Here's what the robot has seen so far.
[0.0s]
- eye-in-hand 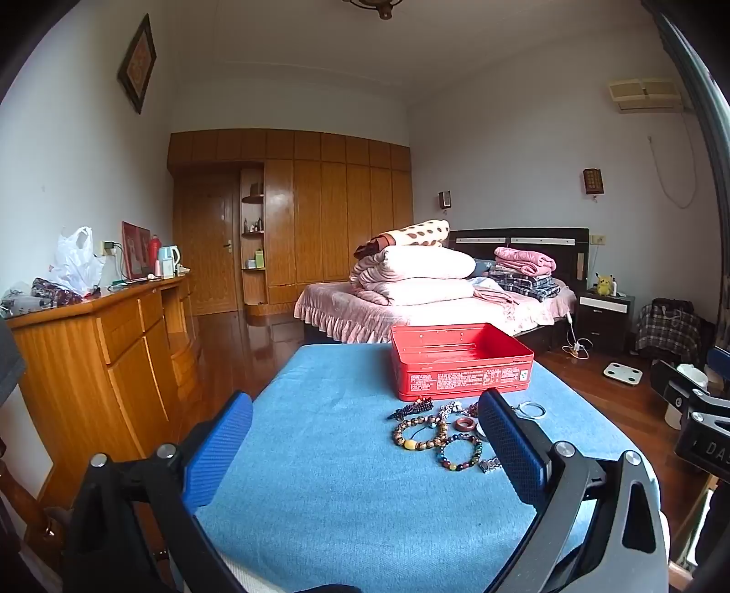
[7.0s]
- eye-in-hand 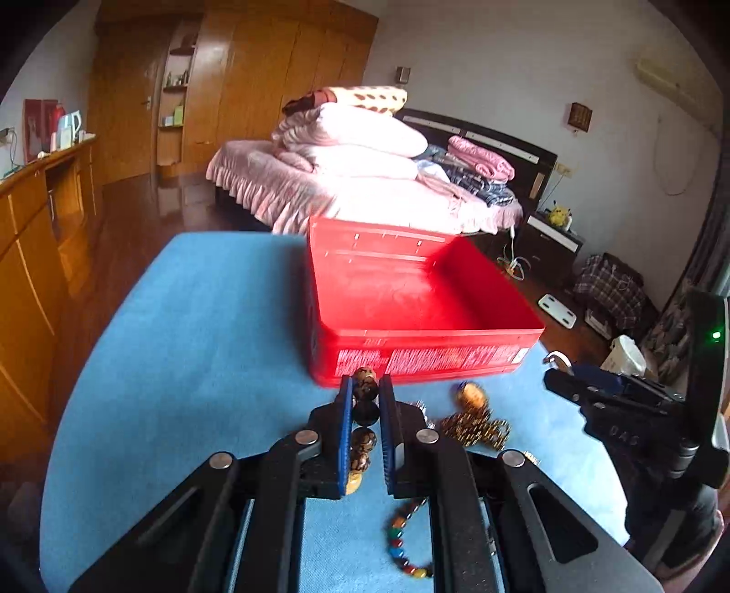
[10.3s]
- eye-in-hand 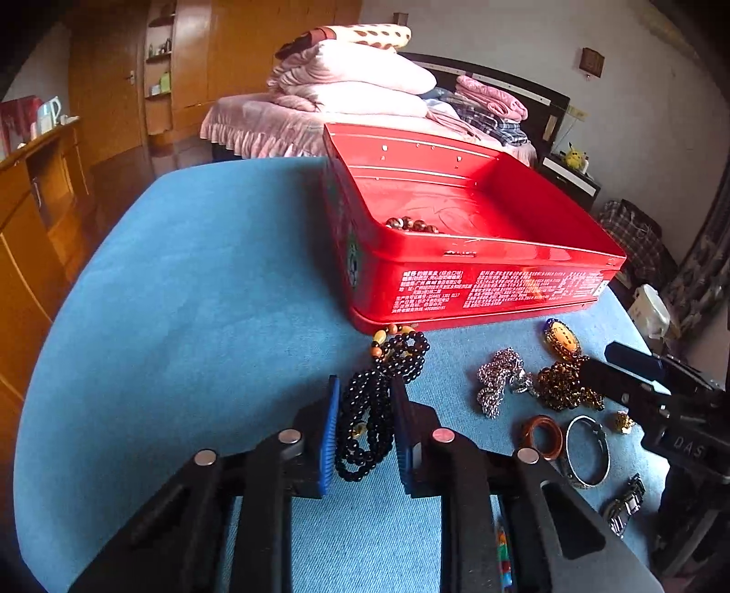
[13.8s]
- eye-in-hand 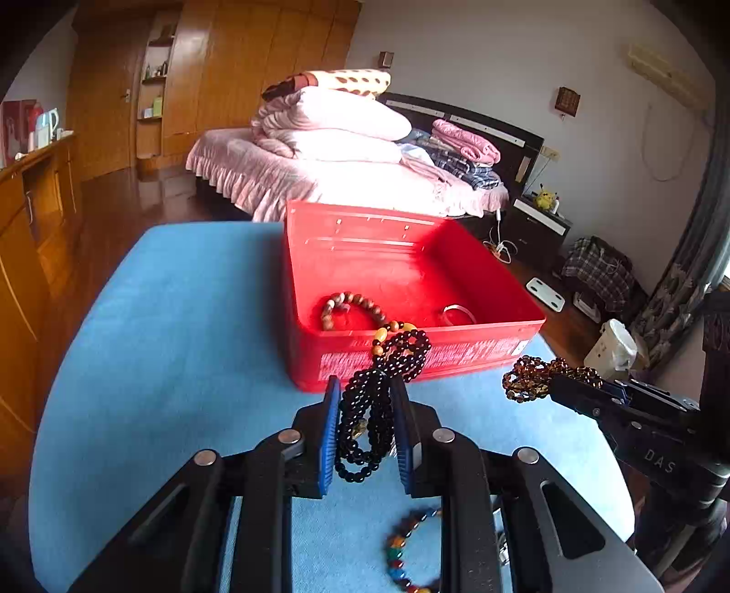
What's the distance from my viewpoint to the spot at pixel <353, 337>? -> 17.8 cm
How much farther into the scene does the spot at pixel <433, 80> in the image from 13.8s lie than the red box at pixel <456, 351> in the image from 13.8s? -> 189.1 cm
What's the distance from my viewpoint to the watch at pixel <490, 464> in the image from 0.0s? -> 26.9 cm
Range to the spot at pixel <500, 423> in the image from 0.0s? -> 8.5 cm
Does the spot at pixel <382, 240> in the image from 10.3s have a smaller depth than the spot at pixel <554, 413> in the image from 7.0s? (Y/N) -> Y
